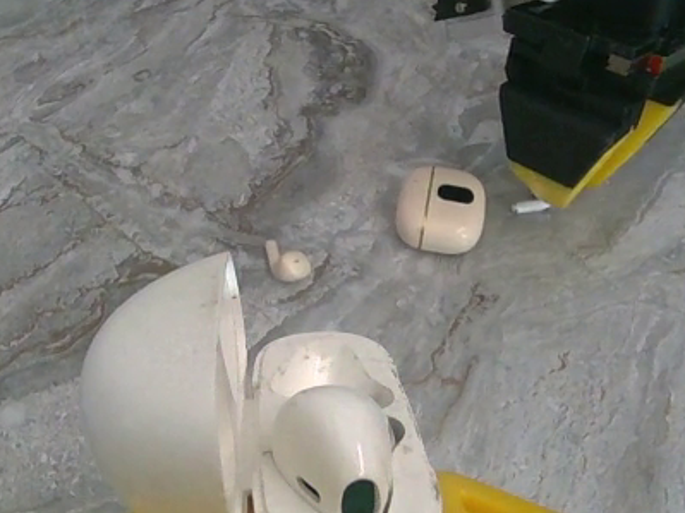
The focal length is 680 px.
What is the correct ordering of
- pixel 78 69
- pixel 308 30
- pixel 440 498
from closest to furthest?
pixel 440 498 → pixel 78 69 → pixel 308 30

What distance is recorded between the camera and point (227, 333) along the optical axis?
74 mm

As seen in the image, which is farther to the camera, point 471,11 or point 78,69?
point 78,69

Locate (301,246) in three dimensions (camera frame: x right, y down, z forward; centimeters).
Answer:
(-2.2, -0.5, 35.3)

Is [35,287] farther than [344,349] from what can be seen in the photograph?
Yes

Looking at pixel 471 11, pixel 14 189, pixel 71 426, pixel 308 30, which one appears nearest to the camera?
pixel 71 426

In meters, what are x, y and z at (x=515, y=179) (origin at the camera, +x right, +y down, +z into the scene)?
(0.100, -0.045, 0.394)

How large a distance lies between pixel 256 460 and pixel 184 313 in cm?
1.8

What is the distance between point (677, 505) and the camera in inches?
10.51

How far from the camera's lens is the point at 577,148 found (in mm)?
277

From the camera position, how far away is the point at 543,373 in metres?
0.31

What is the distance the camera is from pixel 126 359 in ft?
0.22

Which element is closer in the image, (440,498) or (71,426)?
(440,498)

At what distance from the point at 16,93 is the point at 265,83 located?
0.536 ft

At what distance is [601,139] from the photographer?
269mm

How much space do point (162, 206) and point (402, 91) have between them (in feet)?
0.59

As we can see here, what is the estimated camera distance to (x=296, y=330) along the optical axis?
317 millimetres

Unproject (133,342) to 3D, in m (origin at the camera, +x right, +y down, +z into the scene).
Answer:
(-0.022, 0.009, 0.069)

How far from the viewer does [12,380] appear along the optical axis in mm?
292

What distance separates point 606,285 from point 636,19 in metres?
0.14

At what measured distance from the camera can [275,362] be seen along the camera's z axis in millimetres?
83

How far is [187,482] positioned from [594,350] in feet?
0.93
